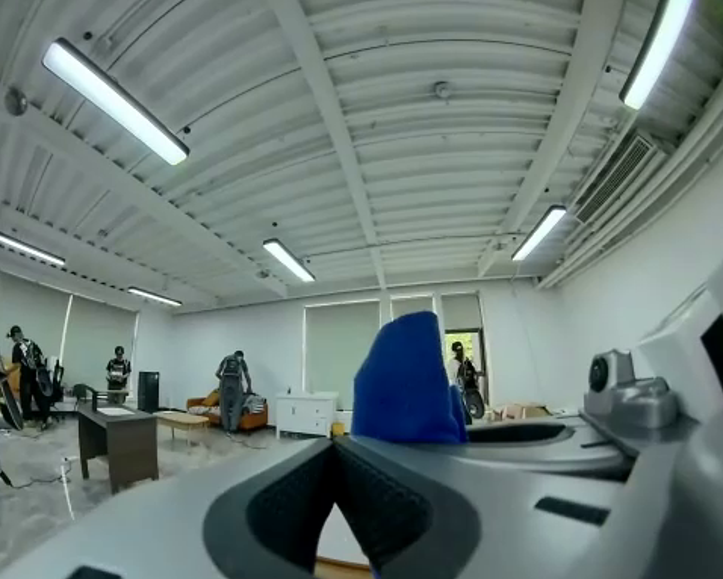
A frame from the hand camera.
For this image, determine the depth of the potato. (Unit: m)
Not found.
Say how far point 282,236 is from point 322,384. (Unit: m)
About 2.75 m.
